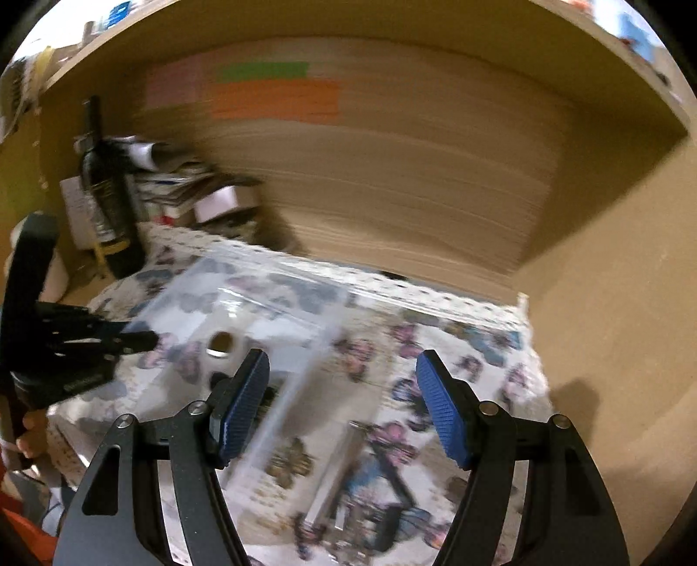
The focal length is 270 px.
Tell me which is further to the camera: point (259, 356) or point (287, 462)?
point (287, 462)

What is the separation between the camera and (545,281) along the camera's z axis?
0.276 metres

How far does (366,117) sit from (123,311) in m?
0.414

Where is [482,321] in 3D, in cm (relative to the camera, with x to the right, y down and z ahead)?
(18.9, 4.4, 32.7)

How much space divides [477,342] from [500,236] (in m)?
0.164

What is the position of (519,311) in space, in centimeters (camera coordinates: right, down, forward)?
(24.5, 3.2, 31.2)

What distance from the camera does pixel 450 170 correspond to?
31.4 cm

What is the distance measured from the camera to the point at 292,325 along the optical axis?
307mm

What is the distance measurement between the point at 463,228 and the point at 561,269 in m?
0.158

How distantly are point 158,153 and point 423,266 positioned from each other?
46.6 centimetres

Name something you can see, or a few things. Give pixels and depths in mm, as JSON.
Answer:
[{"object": "box", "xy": [244, 296], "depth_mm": 328}, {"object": "cloth", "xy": [458, 348], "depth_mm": 305}]

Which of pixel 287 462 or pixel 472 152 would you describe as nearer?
pixel 287 462

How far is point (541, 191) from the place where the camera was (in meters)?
0.284

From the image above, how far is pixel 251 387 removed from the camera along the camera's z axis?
8.6cm

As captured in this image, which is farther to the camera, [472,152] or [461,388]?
[472,152]

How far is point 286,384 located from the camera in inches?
9.80

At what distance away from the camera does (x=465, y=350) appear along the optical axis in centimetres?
30.5

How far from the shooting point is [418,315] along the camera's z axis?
1.114 ft
